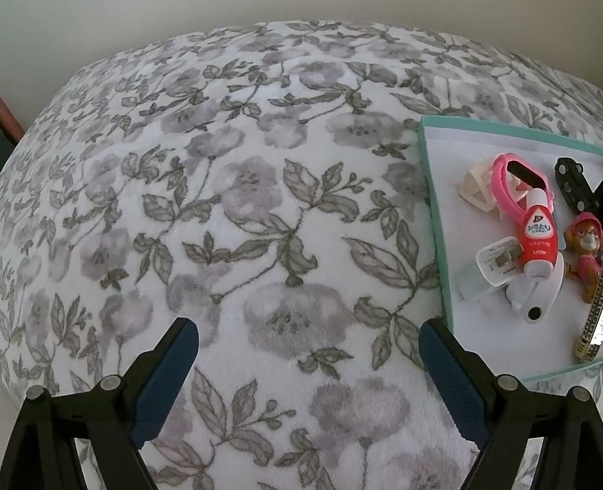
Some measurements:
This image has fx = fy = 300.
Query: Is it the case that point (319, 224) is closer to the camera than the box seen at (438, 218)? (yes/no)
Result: no
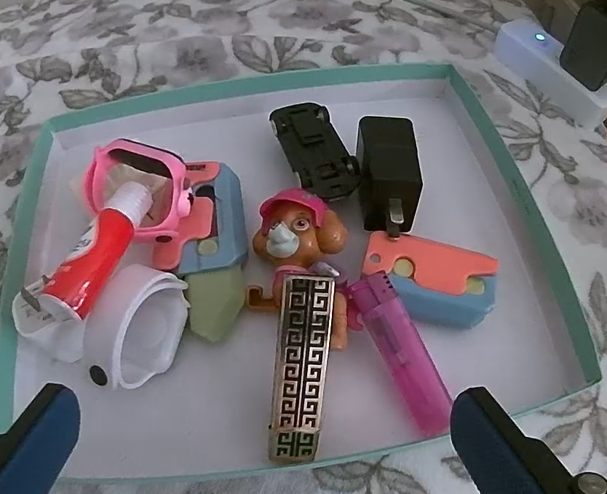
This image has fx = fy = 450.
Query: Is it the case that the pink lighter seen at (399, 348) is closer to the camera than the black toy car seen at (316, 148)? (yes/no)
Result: yes
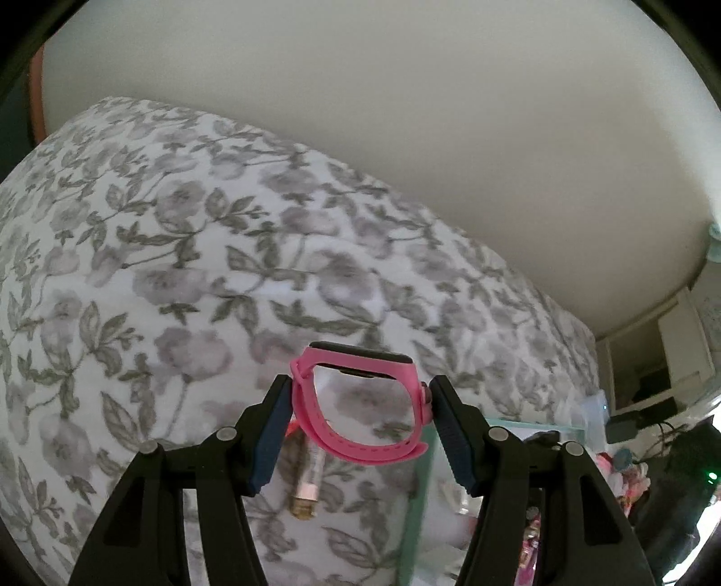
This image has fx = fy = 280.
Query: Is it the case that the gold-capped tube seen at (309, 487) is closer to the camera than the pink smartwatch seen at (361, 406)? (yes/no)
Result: yes
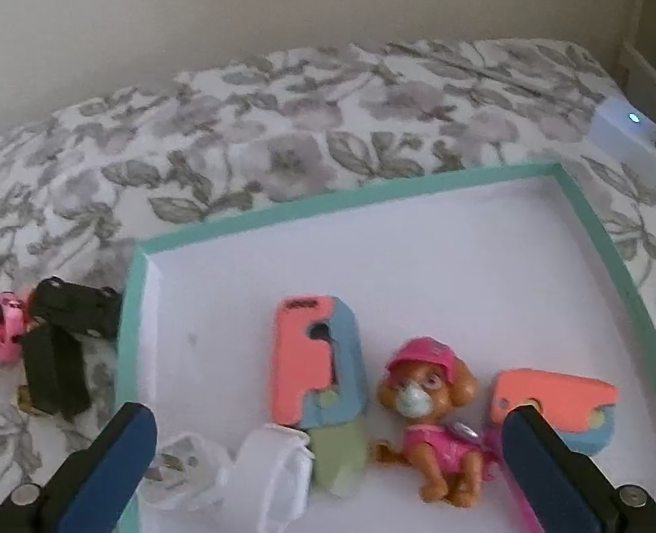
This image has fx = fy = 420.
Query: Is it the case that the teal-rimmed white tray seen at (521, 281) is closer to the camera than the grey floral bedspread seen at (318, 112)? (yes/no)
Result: yes
